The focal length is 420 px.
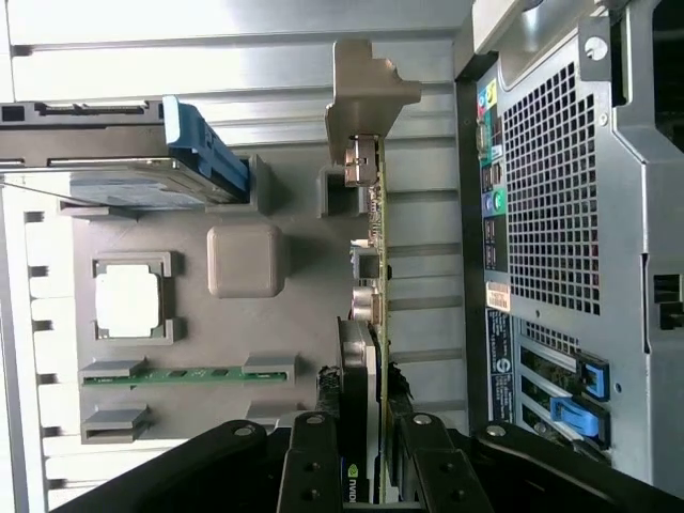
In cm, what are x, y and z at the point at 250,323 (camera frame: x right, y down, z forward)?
(-6.7, 4.5, 30.9)

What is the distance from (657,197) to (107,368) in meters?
0.318

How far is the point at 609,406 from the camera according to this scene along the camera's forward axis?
17.1 centimetres

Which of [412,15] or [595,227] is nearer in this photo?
[595,227]

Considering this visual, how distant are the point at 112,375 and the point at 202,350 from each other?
0.197 ft

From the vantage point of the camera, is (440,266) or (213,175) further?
(440,266)

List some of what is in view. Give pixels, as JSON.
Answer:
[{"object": "gpu", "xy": [369, 246]}]

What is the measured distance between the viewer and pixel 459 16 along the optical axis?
312mm

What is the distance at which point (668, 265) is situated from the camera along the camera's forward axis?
0.148 m

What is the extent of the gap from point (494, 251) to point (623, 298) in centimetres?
12.3

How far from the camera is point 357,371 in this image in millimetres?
133

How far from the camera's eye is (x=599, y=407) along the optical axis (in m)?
0.177

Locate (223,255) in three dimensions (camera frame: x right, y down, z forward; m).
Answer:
(-0.047, -0.002, 0.167)

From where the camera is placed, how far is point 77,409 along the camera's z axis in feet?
1.030

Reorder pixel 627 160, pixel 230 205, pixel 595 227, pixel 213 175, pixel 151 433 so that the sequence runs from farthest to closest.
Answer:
pixel 151 433
pixel 230 205
pixel 213 175
pixel 595 227
pixel 627 160

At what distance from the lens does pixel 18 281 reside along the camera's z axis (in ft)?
1.015

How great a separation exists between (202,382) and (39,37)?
0.280 metres

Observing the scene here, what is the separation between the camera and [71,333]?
0.311 meters
